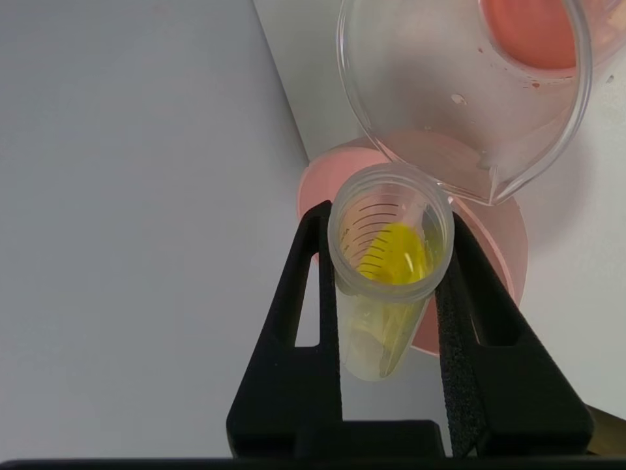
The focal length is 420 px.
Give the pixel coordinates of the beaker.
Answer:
[573,111]

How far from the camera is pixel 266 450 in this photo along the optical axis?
67 mm

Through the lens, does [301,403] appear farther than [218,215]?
No

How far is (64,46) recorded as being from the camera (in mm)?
233

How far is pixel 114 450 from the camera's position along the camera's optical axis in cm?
30.0

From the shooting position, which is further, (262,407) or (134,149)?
(134,149)

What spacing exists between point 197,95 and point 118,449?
0.817 feet

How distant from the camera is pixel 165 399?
1.045 ft

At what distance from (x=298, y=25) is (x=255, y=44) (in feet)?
0.129

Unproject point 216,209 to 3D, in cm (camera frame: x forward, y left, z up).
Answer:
(31.6, 7.0, 1.9)

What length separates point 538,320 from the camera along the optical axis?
11.87 inches

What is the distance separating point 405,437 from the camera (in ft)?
0.198

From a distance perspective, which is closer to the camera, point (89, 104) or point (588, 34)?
point (588, 34)

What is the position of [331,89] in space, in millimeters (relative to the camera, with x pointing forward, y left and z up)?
(303, -14, 105)

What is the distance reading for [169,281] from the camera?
30.3 centimetres

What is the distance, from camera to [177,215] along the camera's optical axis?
296 millimetres

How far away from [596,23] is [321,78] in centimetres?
17.7

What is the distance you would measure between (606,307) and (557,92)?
0.478 ft
